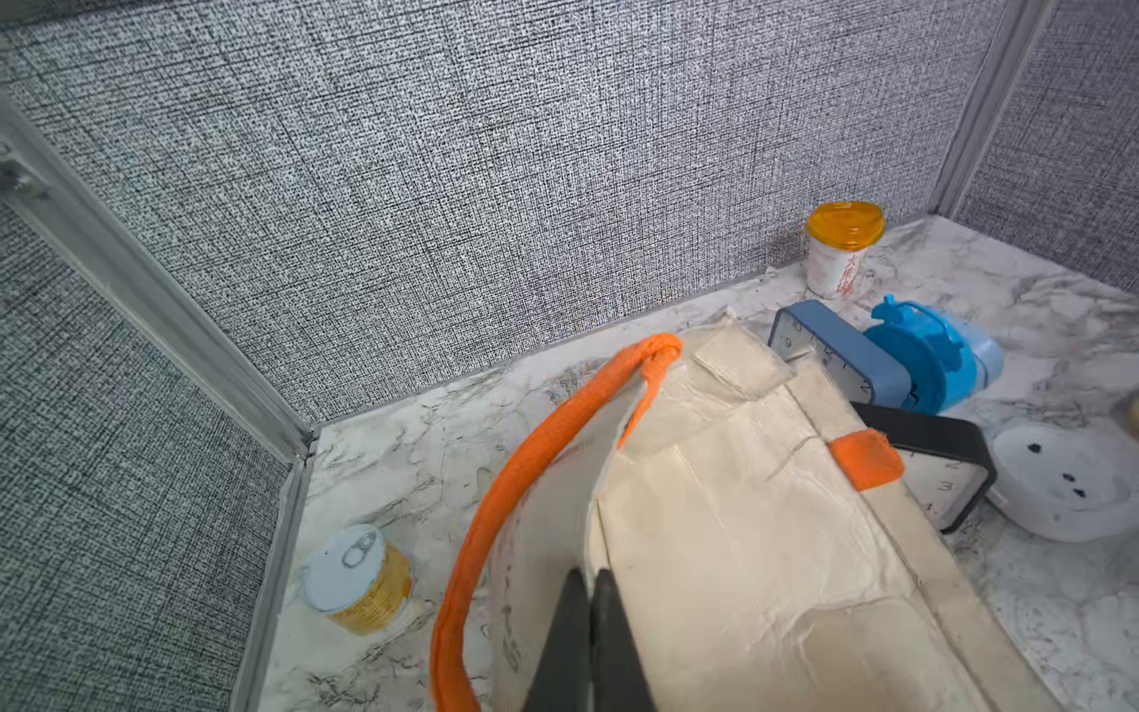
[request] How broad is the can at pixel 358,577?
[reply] 9.0 centimeters
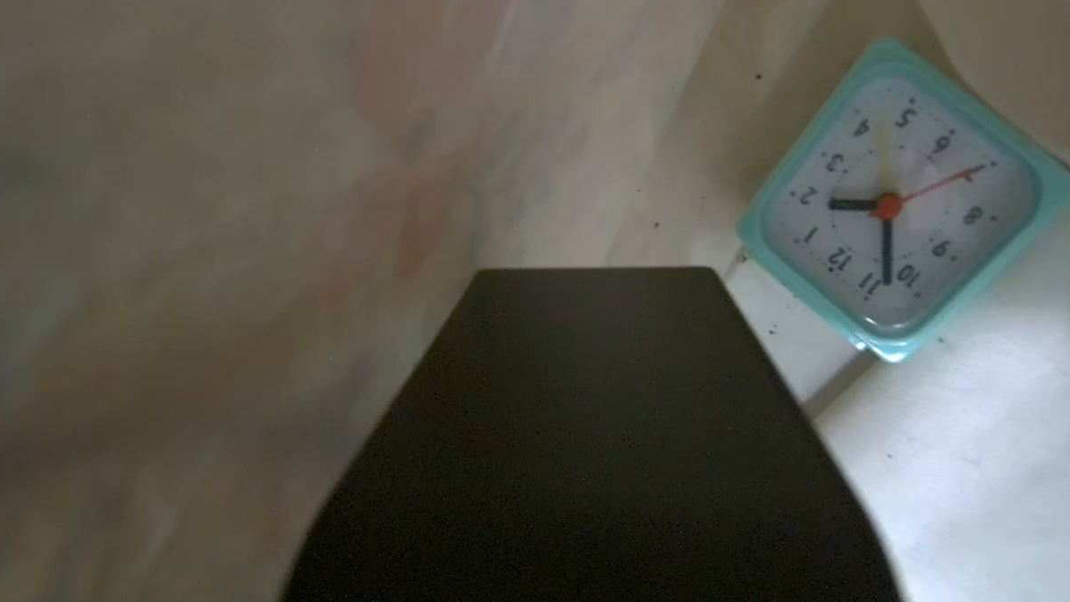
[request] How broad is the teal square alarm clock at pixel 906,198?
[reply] 7.7 centimeters
